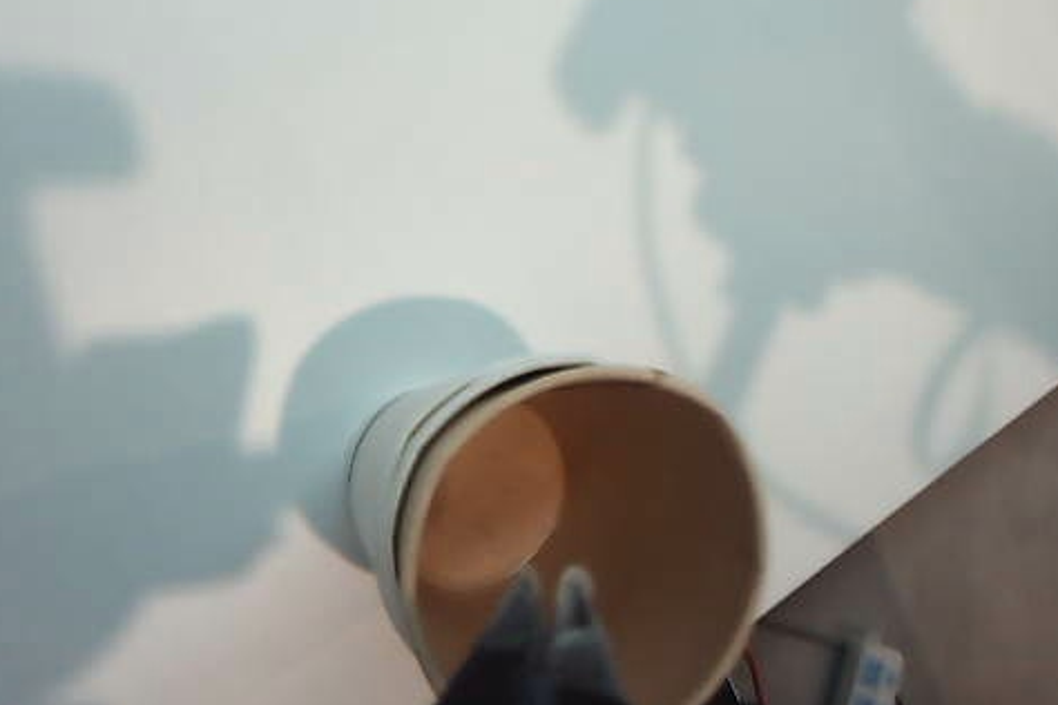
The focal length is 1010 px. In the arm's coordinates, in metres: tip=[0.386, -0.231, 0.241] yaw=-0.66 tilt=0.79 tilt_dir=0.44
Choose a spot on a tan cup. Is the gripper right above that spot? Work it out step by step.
Tan cup: at (545, 465)
Spot straight below the gripper: (286, 466)
Offset right in the image ~ 0.069 m
Offset up in the image ~ 0.001 m
Image right, in the arm's axes = (cos(yaw), sin(yaw)) = (cos(-0.66), sin(-0.66)) = (0.790, -0.613)
Image up, in the arm's axes = (-sin(yaw), cos(yaw)) = (0.613, 0.790)
Move = offset right * image right + offset up * image up = 0.069 * (0.790, -0.613) + 0.001 * (0.613, 0.790) = (0.055, -0.042) m
Target = tip + move = (0.386, -0.231) + (0.055, -0.042) = (0.441, -0.273) m
Distance to move = sqrt(0.055**2 + (-0.042)**2) = 0.069 m
Lined up (within 0.02 m)? 0.069 >= 0.02, so no
